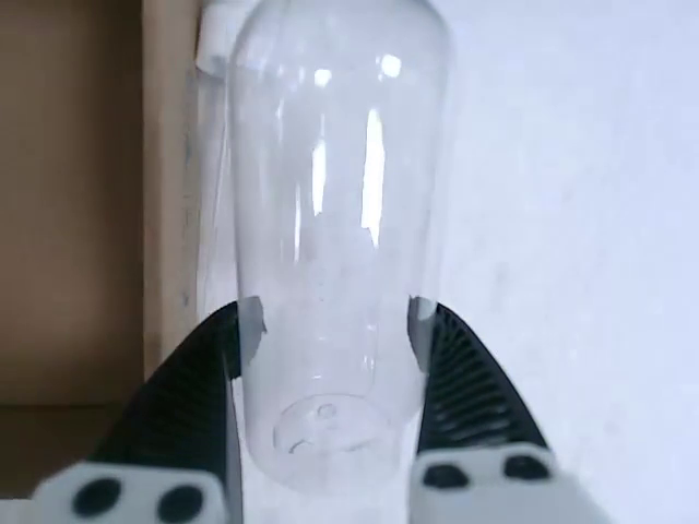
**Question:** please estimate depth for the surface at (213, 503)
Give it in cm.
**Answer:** 7.3 centimetres or so.

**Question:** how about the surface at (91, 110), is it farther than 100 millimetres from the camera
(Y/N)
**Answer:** Y

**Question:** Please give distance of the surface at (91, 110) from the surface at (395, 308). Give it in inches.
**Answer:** ~5.2 inches

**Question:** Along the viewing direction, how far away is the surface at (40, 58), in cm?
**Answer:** Maybe 17.3 centimetres.

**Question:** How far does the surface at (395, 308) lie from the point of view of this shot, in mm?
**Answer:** It's 129 millimetres away.

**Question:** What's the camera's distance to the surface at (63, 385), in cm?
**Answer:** It's roughly 18.4 centimetres from the lens.

